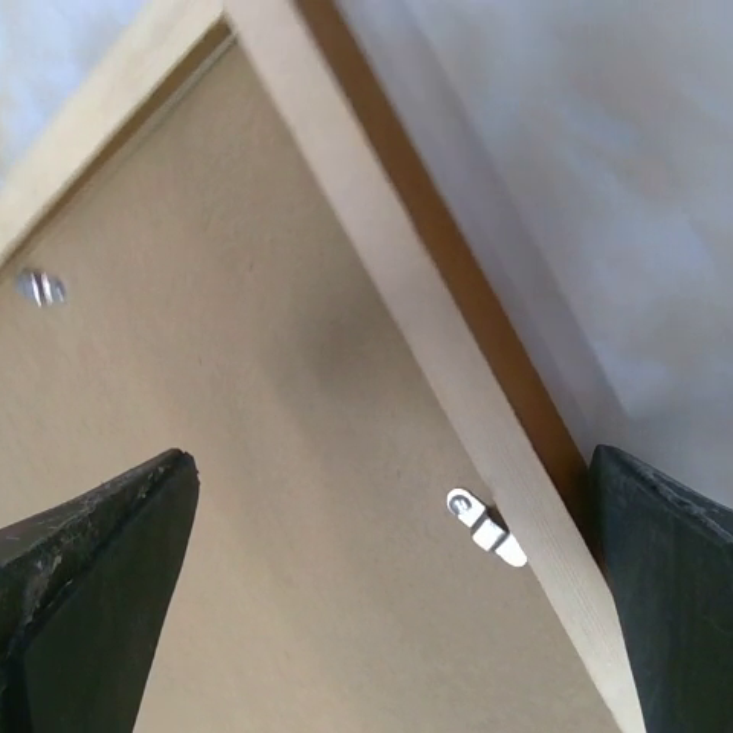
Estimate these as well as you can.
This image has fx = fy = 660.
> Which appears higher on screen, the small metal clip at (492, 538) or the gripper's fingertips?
The gripper's fingertips.
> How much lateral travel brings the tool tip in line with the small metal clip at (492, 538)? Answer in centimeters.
2.4 centimeters right.
